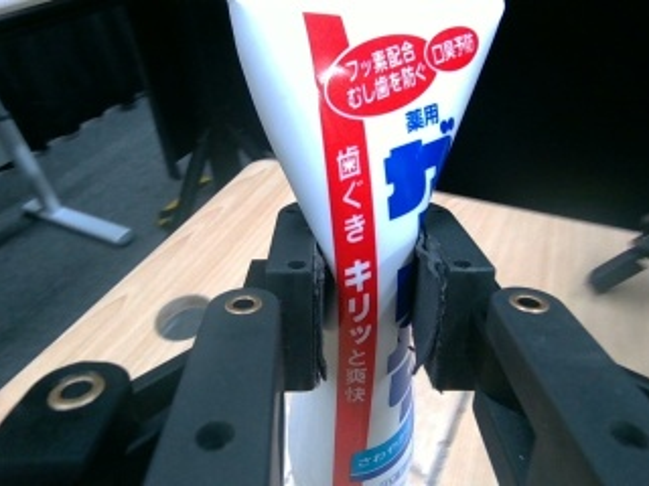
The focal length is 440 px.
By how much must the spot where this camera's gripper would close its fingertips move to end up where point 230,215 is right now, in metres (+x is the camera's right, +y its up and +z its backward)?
(-0.111, 0.031, -0.354)

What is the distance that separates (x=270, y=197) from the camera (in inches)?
19.00

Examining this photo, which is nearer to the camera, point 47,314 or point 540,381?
point 540,381

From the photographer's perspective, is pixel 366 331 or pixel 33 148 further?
pixel 33 148

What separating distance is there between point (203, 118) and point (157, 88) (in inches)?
6.73

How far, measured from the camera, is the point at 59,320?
1.241m

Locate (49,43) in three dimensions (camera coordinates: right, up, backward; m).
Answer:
(-1.102, 0.802, -1.768)

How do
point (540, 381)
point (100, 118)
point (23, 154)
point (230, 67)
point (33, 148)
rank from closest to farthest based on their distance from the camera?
point (540, 381), point (230, 67), point (23, 154), point (33, 148), point (100, 118)

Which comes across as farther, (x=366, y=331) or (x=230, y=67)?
(x=230, y=67)

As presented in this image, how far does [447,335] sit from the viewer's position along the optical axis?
0.272 ft

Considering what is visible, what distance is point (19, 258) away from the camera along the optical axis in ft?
4.767

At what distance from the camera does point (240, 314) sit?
72mm

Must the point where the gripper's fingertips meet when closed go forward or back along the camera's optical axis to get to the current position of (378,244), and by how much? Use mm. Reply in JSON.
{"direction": "back", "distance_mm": 23}

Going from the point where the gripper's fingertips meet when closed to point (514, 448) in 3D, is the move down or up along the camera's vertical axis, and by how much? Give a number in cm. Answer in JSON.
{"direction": "down", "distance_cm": 3.0}

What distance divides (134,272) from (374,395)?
0.363m

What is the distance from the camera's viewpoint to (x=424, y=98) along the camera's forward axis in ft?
0.261

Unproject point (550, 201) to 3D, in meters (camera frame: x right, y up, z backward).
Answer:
(0.317, 0.058, -0.611)

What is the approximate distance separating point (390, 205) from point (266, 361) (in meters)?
0.040

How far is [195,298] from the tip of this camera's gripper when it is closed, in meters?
0.301

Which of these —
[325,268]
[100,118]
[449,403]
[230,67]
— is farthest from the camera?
[100,118]

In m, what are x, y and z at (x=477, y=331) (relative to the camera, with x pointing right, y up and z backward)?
(0.028, -0.016, -0.080)

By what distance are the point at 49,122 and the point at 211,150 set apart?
3.303 ft

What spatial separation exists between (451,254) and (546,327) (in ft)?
0.072

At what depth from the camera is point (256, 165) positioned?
0.534 m

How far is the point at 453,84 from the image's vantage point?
0.080 meters

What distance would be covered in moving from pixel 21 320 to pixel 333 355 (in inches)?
57.22

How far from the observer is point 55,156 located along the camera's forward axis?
6.342 ft
